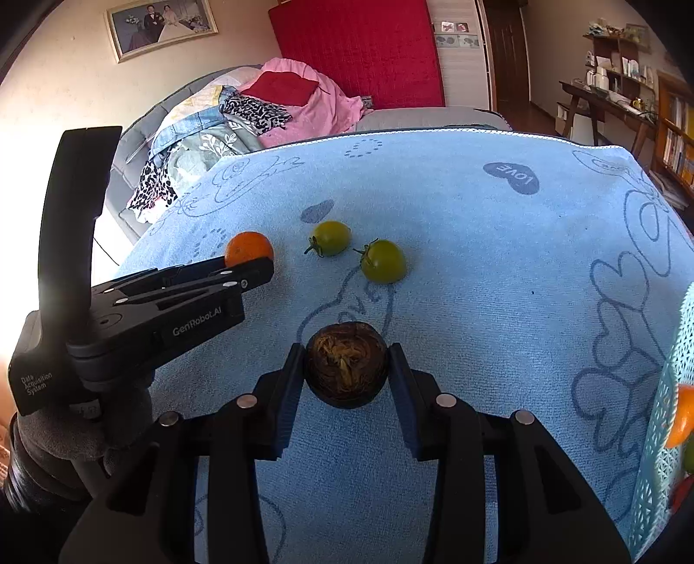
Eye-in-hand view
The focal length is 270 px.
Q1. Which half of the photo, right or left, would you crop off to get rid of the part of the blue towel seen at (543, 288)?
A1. Right

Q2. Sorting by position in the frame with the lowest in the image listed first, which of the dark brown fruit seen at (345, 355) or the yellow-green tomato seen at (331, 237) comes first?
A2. The dark brown fruit

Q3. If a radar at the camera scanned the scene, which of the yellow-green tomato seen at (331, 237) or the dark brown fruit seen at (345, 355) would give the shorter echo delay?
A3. The dark brown fruit

